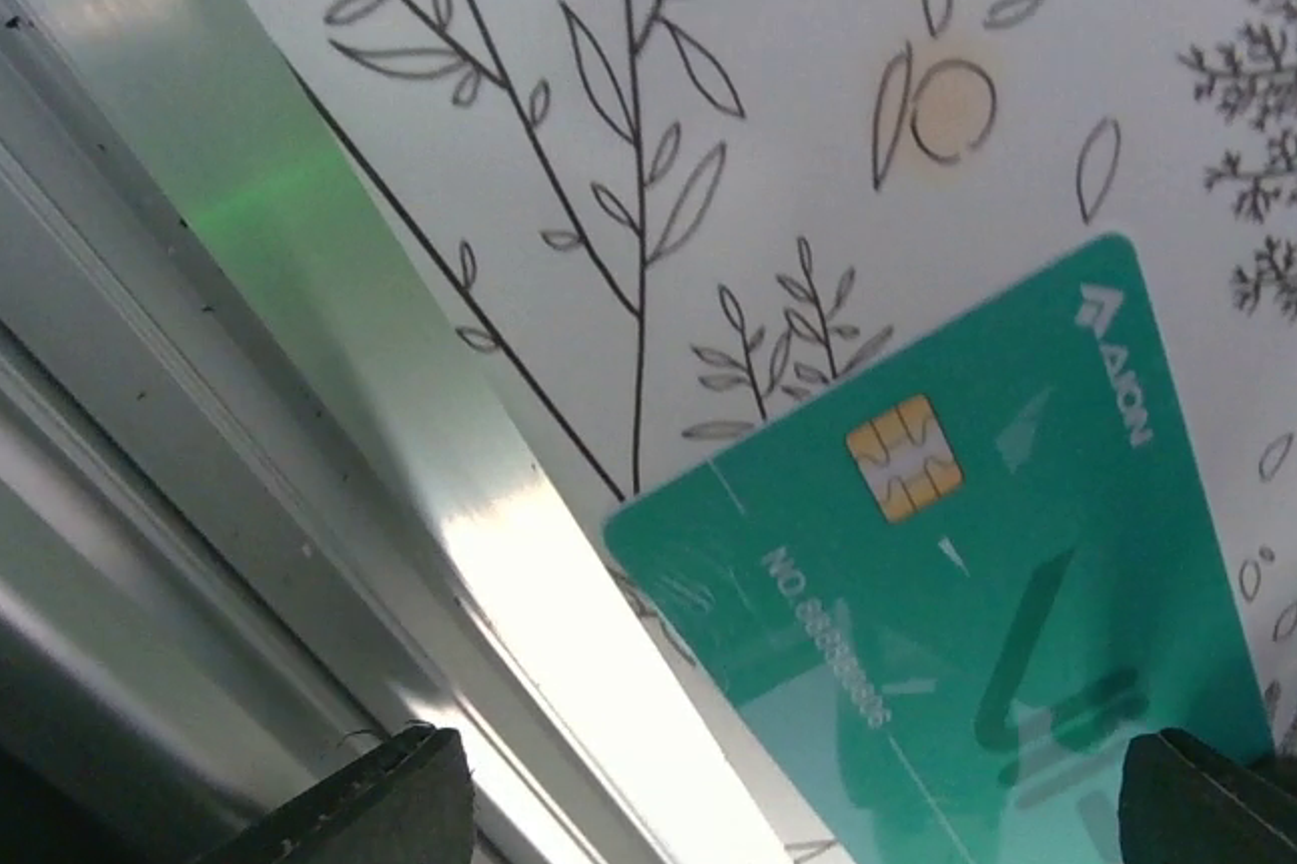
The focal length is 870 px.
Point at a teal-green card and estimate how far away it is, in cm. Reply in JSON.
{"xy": [929, 570], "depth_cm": 8.8}
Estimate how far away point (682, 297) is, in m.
0.07
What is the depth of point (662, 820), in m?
0.12
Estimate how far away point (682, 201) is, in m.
0.07
